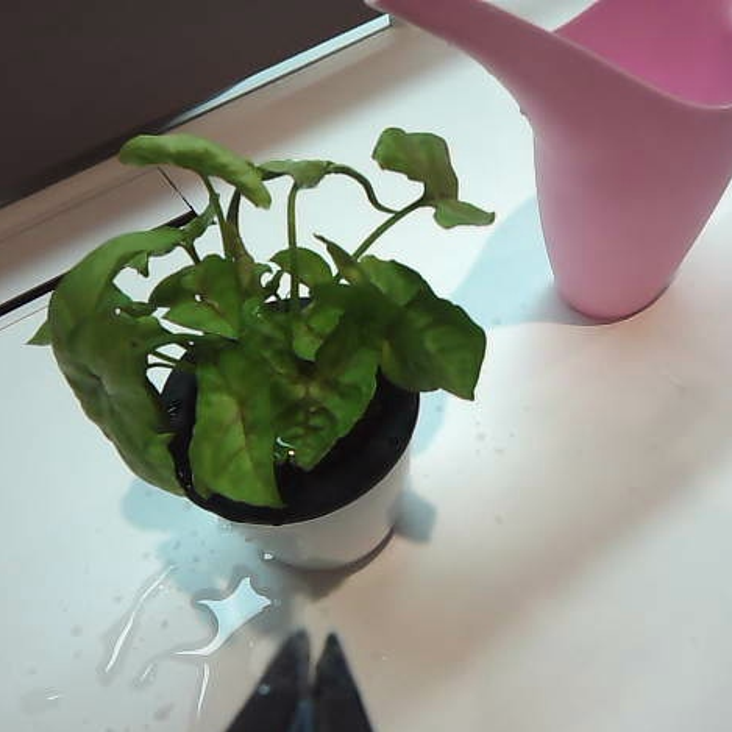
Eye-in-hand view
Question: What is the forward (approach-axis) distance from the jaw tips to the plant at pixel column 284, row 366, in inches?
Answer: 6.9

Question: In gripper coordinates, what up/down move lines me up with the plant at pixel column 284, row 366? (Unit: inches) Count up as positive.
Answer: -1.9

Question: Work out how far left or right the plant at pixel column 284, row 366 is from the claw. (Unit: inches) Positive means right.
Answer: -1.2

